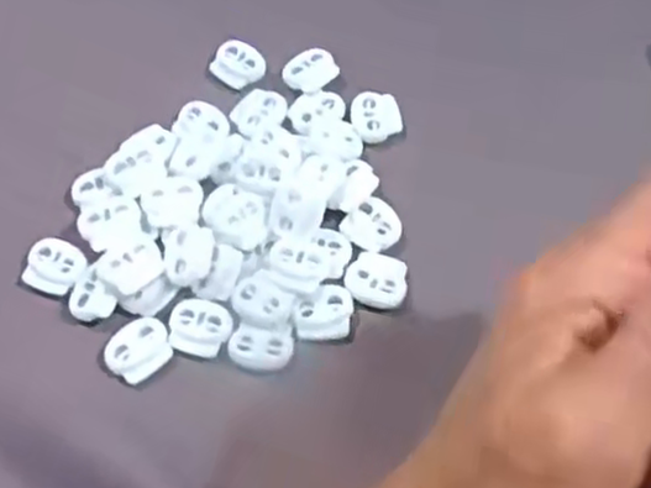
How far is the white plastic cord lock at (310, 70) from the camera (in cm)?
35.6
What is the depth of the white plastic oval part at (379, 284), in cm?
31.0
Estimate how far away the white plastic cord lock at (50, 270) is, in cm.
31.7
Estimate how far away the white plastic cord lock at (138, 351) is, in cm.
30.2
